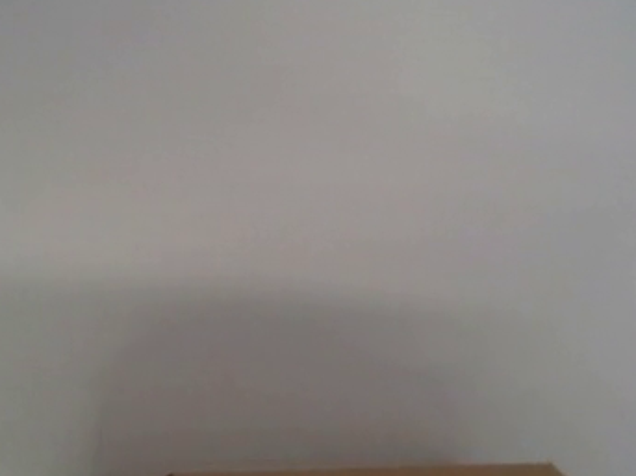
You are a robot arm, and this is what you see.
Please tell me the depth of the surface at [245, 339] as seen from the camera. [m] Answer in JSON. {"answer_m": 0.224}
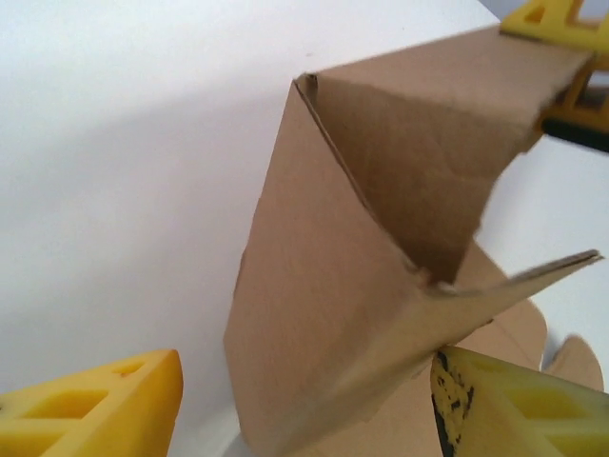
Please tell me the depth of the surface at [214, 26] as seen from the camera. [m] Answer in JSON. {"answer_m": 0.265}
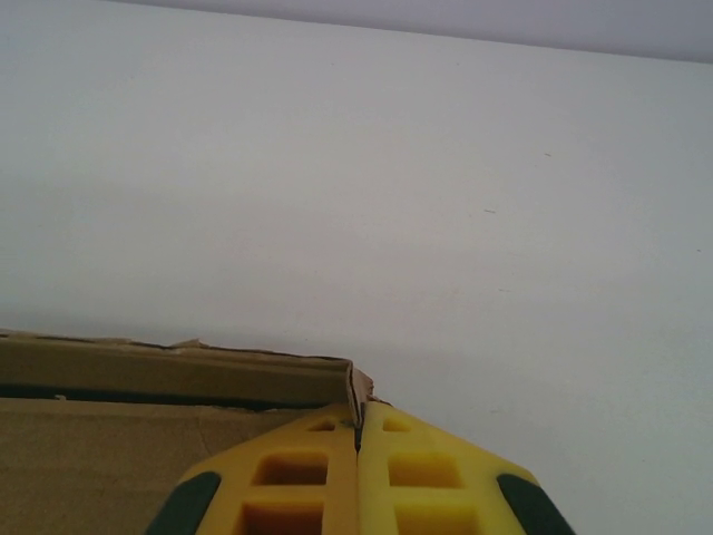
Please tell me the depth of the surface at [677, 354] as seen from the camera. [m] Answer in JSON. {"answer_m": 0.247}
